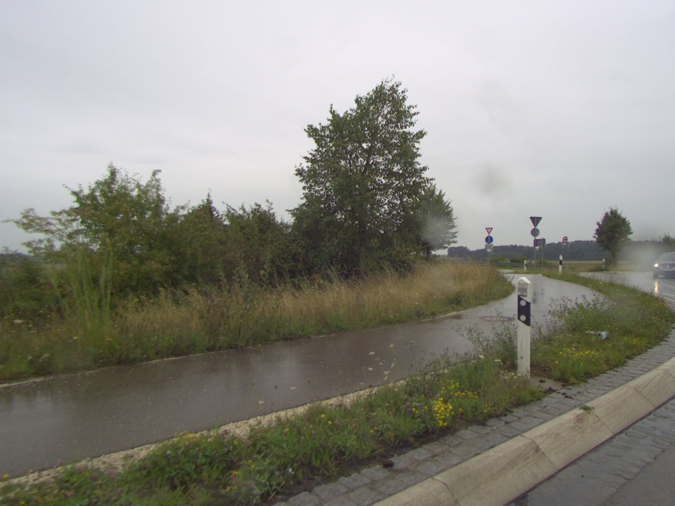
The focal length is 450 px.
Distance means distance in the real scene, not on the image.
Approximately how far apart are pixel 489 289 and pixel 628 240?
39433mm

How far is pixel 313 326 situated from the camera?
7.34 meters

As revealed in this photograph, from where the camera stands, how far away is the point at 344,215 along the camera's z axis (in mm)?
12630

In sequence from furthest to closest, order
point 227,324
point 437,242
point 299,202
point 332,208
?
point 437,242, point 299,202, point 332,208, point 227,324

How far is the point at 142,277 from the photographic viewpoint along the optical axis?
1009cm

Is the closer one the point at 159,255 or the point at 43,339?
the point at 43,339

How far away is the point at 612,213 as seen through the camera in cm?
4412

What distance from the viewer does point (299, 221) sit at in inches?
530

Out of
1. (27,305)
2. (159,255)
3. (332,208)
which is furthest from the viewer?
(332,208)

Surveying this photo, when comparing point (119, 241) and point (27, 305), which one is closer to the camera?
point (27, 305)

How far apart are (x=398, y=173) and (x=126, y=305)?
26.8ft

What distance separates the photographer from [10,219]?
10.9 metres

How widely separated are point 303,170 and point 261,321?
27.1ft

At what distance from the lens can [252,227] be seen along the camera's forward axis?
15602 millimetres

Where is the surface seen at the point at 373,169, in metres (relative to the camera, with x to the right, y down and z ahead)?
(1.06, -2.36, 13.16)

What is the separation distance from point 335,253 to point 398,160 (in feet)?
18.7

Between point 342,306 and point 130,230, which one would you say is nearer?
point 342,306

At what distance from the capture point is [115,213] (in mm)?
11207

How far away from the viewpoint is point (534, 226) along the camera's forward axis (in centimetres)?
3097

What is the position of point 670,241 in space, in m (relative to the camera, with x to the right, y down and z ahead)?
(33.38, -1.11, 44.18)

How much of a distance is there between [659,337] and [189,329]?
6996mm

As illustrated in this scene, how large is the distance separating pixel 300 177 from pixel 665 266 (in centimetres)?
2212

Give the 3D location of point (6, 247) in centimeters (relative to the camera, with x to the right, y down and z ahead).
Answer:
(-619, -10, 869)
